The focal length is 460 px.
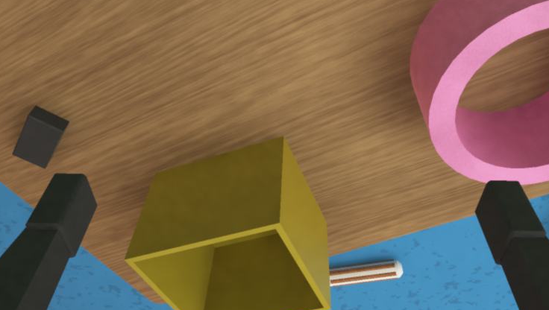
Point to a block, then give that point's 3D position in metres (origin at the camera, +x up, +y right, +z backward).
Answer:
(40,137), at (0.010, -0.138, -0.272)

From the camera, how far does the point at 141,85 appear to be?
25.8 cm

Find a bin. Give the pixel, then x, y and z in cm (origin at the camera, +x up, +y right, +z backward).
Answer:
(240, 264), at (-7.8, -2.4, -32.5)

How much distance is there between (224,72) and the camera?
0.250 m

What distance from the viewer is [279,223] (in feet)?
0.739

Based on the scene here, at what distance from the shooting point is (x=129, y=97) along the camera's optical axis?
264 millimetres

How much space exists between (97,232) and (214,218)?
0.143 meters

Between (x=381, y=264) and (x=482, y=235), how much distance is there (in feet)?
0.252

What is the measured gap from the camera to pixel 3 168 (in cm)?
30.6

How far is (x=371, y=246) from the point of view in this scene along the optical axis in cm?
34.4

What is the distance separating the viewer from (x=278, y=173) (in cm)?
25.3

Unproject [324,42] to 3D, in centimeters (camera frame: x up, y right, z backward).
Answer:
(5.8, 2.6, -23.6)

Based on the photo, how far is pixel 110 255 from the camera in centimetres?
36.4

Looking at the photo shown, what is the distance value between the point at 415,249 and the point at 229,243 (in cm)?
14.0

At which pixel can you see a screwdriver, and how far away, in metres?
(365, 273), 0.347 metres

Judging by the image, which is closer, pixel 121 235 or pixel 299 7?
pixel 299 7

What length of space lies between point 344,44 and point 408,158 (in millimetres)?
90

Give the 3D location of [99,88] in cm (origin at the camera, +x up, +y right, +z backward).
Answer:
(3.8, -9.9, -26.1)
